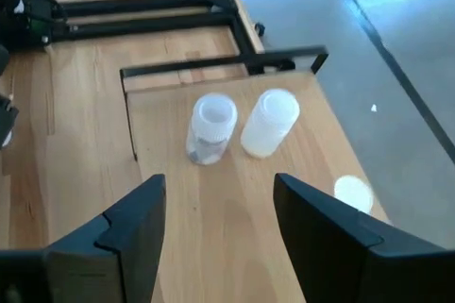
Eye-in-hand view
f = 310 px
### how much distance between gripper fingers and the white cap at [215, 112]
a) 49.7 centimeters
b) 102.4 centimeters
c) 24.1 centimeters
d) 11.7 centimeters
d

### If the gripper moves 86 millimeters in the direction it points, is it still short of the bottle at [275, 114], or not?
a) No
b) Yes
b

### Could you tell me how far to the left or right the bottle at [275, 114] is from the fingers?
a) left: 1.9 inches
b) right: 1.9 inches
b

